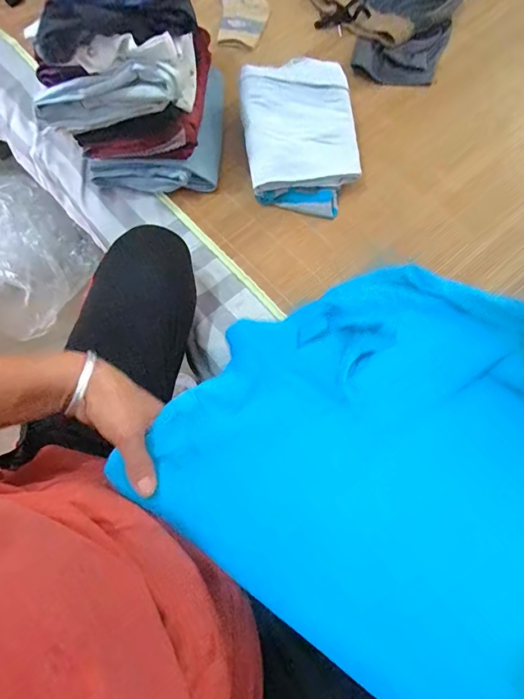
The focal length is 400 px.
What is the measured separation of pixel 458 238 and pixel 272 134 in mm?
336

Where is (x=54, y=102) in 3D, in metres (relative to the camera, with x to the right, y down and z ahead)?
(-0.279, -0.332, 0.535)

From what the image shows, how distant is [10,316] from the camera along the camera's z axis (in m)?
0.930

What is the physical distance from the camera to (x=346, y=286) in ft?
1.959

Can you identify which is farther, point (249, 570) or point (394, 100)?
point (394, 100)

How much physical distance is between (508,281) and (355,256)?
228 mm

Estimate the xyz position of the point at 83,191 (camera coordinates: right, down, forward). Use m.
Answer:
(-0.303, -0.268, 0.676)

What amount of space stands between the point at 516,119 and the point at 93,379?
0.809 meters

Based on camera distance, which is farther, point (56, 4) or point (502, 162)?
point (502, 162)

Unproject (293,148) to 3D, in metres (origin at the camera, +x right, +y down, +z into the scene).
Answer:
(0.050, -0.318, 0.631)

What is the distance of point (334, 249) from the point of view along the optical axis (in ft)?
2.073

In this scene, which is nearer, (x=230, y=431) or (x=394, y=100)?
(x=230, y=431)

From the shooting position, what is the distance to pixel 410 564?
41.6 cm

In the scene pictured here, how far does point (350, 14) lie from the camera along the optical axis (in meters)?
0.752

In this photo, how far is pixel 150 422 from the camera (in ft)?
1.250

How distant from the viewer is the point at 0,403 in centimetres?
32.8

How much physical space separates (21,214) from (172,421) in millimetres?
798

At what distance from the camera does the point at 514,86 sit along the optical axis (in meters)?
0.718

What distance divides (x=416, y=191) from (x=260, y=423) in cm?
46.4

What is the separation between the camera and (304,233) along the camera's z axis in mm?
642

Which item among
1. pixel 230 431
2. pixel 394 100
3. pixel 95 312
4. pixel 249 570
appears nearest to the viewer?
pixel 249 570

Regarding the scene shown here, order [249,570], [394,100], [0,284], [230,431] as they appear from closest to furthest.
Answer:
[249,570]
[230,431]
[394,100]
[0,284]

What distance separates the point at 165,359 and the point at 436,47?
2.523 ft
